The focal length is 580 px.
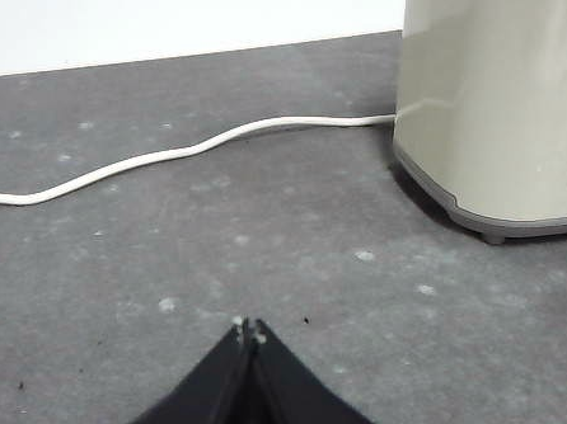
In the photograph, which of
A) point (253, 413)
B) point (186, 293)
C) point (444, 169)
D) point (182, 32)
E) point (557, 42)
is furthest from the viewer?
point (182, 32)

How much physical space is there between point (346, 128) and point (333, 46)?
0.26m

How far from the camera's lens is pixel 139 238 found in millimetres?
383

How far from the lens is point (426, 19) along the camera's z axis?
0.35 metres

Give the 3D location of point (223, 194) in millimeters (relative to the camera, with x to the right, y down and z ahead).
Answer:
(-45, -13, 431)

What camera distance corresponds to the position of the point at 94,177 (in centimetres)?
45.1

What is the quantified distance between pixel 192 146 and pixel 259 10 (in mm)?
338

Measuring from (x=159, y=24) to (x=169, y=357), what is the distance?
54.3 cm

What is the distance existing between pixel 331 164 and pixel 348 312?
0.583 feet

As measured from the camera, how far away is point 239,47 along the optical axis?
76.9 centimetres

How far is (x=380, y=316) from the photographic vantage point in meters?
0.31

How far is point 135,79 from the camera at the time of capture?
2.184 feet

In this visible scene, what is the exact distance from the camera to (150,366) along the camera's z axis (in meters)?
0.28

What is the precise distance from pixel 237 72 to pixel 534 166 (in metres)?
0.42

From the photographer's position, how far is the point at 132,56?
734mm

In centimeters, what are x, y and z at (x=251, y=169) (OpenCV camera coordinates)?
(-2.6, -3.4, 46.4)

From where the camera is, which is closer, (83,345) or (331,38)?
(83,345)

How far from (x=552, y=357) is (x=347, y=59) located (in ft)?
1.60

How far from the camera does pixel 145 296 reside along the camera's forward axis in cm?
33.2

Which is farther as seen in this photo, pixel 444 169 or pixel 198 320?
pixel 444 169

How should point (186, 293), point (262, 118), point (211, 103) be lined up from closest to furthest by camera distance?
point (186, 293), point (262, 118), point (211, 103)

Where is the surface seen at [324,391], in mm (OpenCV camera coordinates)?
(7, 30, 96)

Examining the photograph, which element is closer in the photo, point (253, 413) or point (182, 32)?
point (253, 413)
